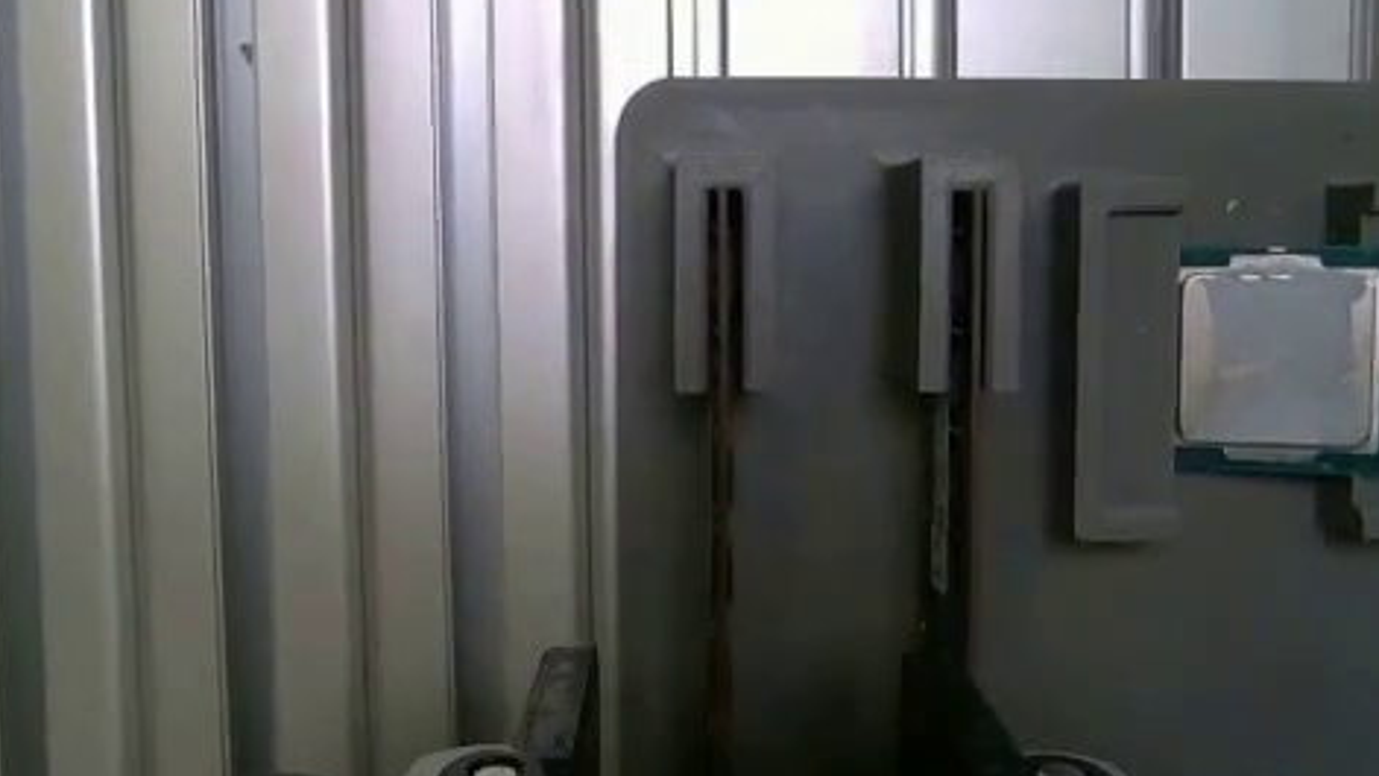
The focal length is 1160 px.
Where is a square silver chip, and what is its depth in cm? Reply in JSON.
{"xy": [1283, 358], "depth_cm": 18.4}
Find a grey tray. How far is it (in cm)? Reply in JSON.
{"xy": [830, 461], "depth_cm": 19.1}
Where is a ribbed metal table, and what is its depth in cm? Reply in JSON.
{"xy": [174, 197], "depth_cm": 19.3}
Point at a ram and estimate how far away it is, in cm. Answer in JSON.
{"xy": [724, 522], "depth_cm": 18.5}
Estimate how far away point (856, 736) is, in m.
0.194
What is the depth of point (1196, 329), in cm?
18.6
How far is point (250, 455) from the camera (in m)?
0.196
